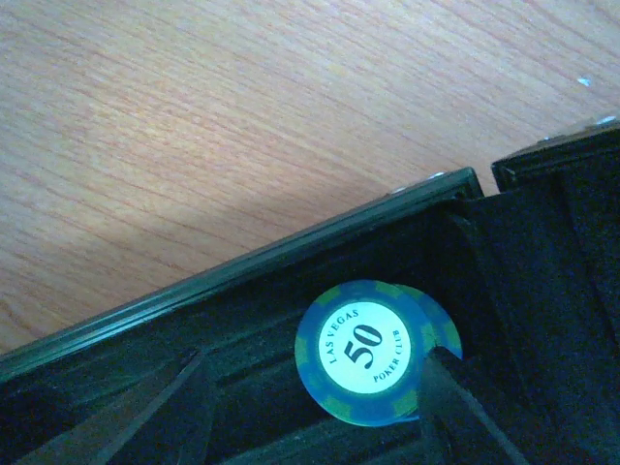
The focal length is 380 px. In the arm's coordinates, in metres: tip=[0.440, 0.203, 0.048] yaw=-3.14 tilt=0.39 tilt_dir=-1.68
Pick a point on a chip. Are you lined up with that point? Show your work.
Chip: pixel (366, 334)
Spot straight below the gripper: (312, 347)
Error right in the image ≈ 0.015 m
Error up in the image ≈ 0.005 m
Image right, in the arm's axes = (cos(yaw), sin(yaw)) = (cos(-3.14), sin(-3.14)) = (-1.000, -0.002)
Image up, in the arm's axes = (-sin(yaw), cos(yaw)) = (0.002, -1.000)
Move = error right × image right + error up × image up = 0.015 × (-1.000, -0.002) + 0.005 × (0.002, -1.000) = (-0.015, -0.005) m
Goal = tip + move = (0.440, 0.203) + (-0.015, -0.005) = (0.425, 0.198) m
Distance to move = √((-0.015)² + (-0.005)²) = 0.016 m
Lined up (within 0.02 m)? 0.016 < 0.02, so yes
